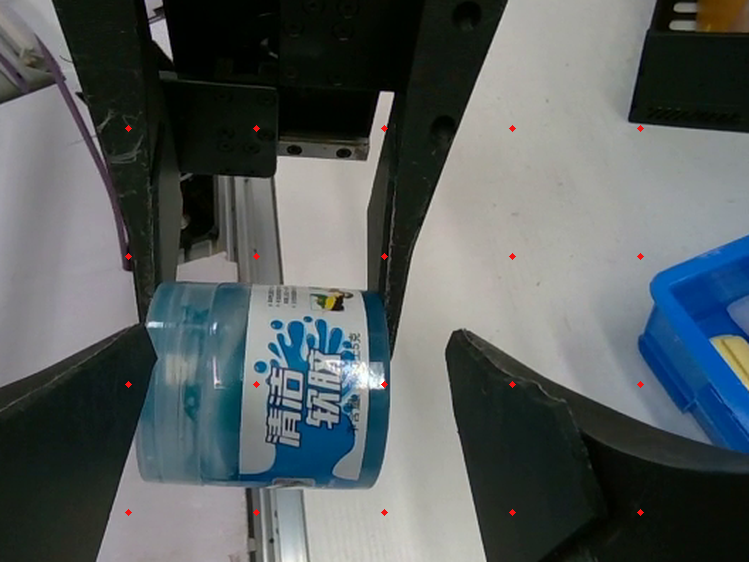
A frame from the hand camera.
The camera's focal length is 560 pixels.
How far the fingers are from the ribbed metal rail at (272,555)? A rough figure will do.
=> The ribbed metal rail at (272,555) lies roughly 0.29 m from the fingertips.
